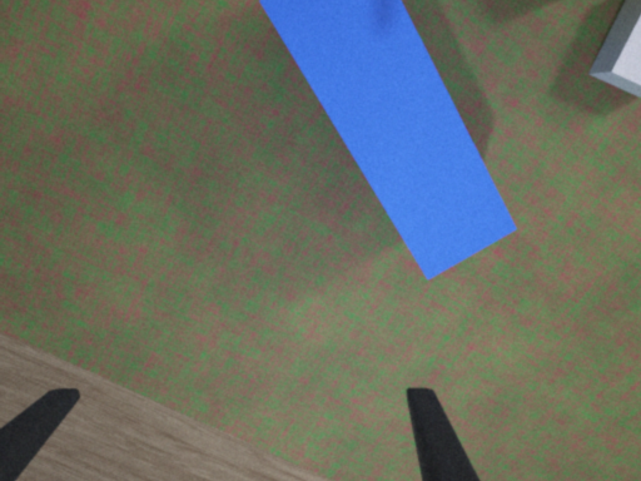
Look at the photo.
Relative to the camera, the block at column 389, row 103 sits at a depth of 19.9 cm.
Lining the jaws up with the block at column 389, row 103 requires a translation of 4.7 cm to the right and 6.8 cm up.
Relative to where the gripper currently aims, the surface at column 482, row 432 lies 13.5 cm to the right and 18.3 cm down.
The off-center distance of the surface at column 154, row 16 from the gripper centerline is 8.0 cm to the left.
The camera depth at the surface at column 154, row 16 is 24.4 cm.
Relative to the camera, the surface at column 482, row 432 sits at a depth of 34.7 cm.
